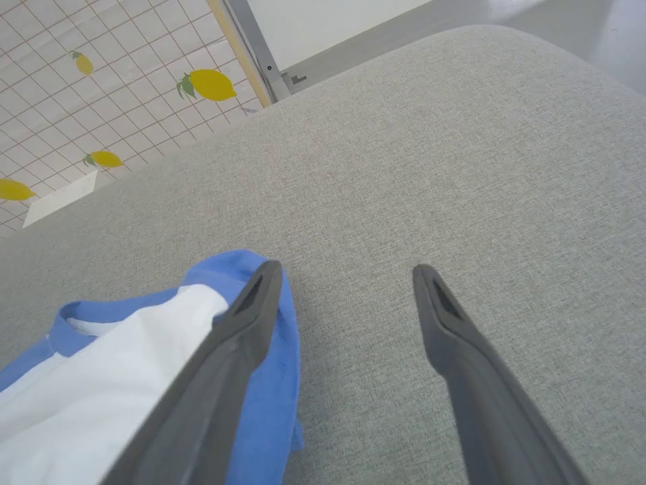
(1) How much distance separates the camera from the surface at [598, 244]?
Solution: About 7.3 inches
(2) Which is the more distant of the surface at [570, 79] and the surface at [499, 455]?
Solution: The surface at [570, 79]
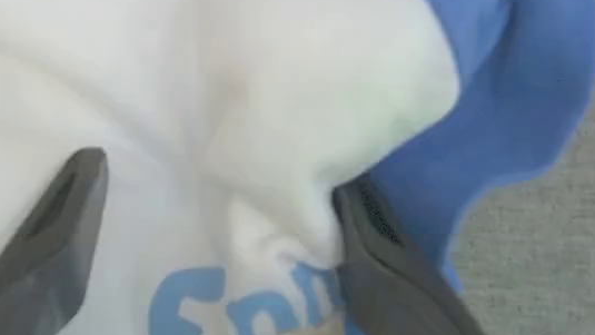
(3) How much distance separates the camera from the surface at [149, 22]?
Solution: About 4.3 inches
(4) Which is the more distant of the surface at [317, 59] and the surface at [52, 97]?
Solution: The surface at [52, 97]
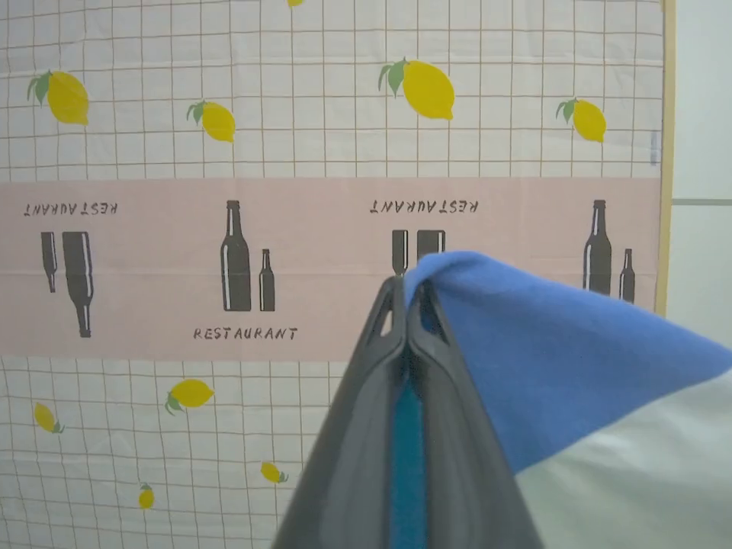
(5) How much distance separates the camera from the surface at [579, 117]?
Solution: About 17.0 inches
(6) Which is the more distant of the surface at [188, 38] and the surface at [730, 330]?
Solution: The surface at [730, 330]
